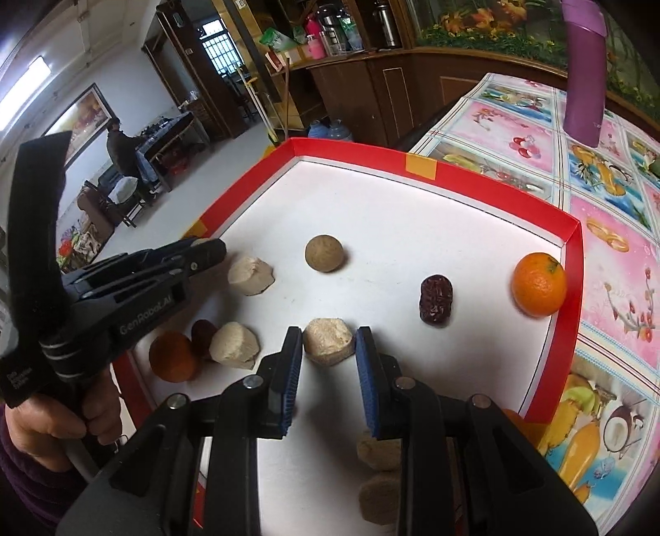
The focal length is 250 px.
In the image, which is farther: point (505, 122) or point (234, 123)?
point (234, 123)

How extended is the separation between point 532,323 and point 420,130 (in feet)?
0.763

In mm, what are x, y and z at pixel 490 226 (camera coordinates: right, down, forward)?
(109, -30, 143)

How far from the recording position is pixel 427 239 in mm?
151

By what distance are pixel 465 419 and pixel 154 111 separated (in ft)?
16.730

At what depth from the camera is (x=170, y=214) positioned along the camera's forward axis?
2.243 m

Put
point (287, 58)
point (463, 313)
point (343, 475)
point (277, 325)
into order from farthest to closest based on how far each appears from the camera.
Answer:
point (287, 58) > point (277, 325) > point (463, 313) > point (343, 475)

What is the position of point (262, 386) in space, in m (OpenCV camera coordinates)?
(-0.021, 0.038, 0.076)

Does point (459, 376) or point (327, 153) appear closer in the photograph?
point (459, 376)

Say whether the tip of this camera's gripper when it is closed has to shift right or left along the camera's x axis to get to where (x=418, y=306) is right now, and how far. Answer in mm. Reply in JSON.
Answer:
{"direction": "right", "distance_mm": 48}

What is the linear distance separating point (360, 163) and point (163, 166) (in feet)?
12.814

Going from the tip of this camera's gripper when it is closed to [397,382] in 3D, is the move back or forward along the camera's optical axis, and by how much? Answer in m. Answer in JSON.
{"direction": "back", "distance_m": 0.052}

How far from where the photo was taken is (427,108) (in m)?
1.083

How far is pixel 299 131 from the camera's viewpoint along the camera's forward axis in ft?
5.950

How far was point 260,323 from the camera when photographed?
0.495 feet

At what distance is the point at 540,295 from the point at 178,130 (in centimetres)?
368.1

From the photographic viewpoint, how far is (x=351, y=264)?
0.513ft

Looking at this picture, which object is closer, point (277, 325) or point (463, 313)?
point (463, 313)

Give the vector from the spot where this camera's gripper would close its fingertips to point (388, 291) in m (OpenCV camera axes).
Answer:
(0.034, -0.026, 0.010)

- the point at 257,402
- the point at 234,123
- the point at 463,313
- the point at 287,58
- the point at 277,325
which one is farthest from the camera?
the point at 234,123

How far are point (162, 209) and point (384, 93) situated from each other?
2638 millimetres

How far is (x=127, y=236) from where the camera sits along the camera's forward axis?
247.4 cm

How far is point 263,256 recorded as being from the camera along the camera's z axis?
181 mm

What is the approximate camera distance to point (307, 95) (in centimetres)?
161.7

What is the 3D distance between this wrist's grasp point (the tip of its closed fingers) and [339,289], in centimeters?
3.3

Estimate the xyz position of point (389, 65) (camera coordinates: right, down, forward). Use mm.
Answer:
(313, -1038, 935)
